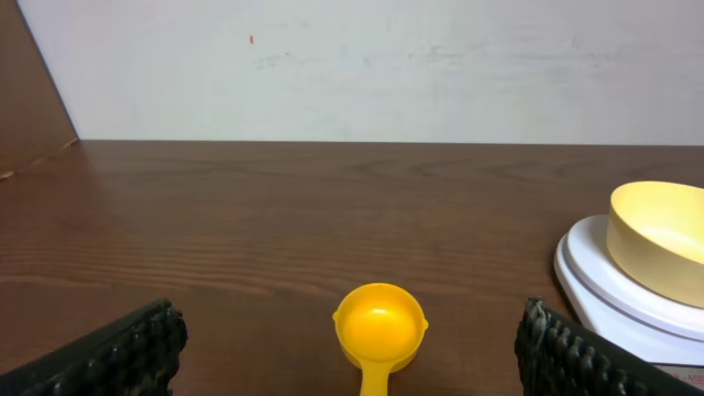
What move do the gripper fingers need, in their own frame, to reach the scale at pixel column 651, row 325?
0.22 m right; 0.12 m down; 0.12 m forward
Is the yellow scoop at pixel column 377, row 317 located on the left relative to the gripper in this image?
no
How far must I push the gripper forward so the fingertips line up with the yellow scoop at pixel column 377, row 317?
0.15 m
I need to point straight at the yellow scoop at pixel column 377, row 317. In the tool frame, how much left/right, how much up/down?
0.02 m right; 0.14 m down
